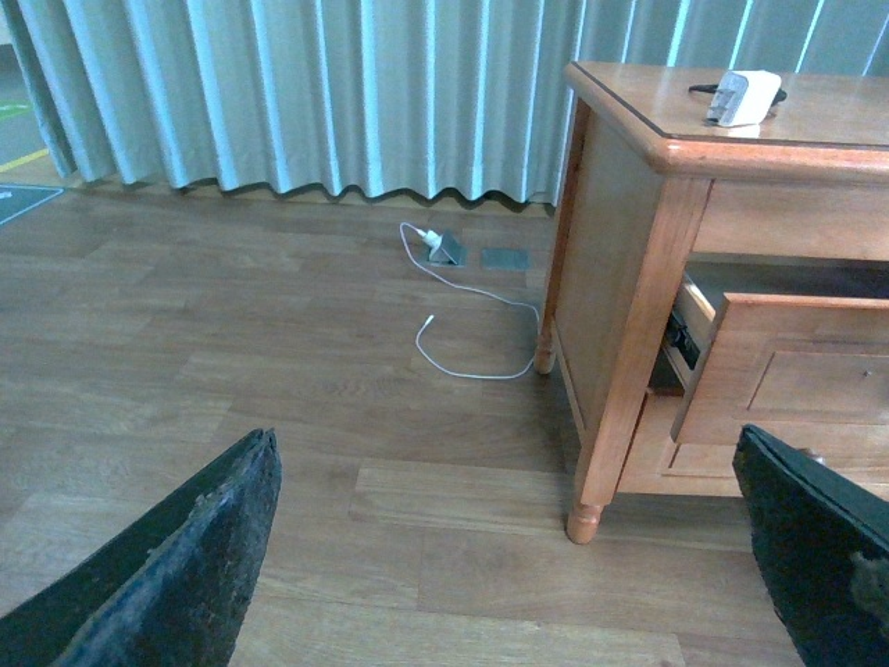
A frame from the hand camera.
(1) lateral/vertical alignment correction for the charger at x=743, y=96
Tell me briefly.
Solution: It needs 216mm to the right and 22mm up.
(2) Is the charger at x=743, y=96 beyond where the jaws end up after a 300mm advance along their pointing direction?
Solution: yep
(3) Looking at the image, how far left or right of the fingertips is the drawer at x=792, y=367? Tell me briefly.
Solution: From here, 267mm to the right.
(4) How far does the TCP still need to travel forward to reach the level of the drawer at x=792, y=367? Tell me briefly.
Solution: 289mm along the approach axis.
